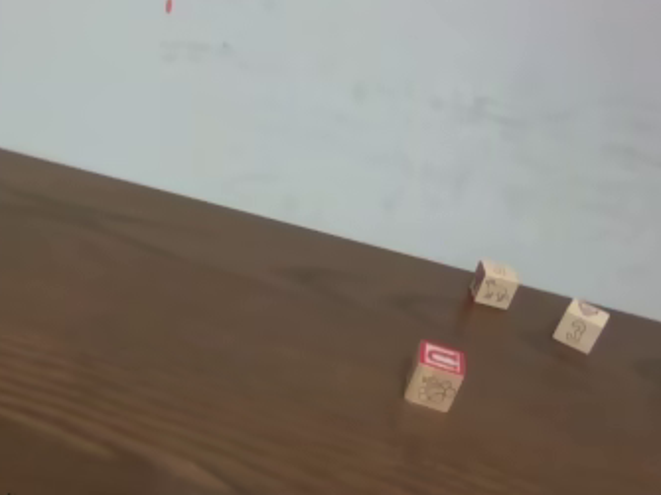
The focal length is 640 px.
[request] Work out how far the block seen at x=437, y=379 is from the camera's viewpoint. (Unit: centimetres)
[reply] 40.5
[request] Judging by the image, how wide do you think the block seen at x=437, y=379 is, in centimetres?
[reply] 3.1
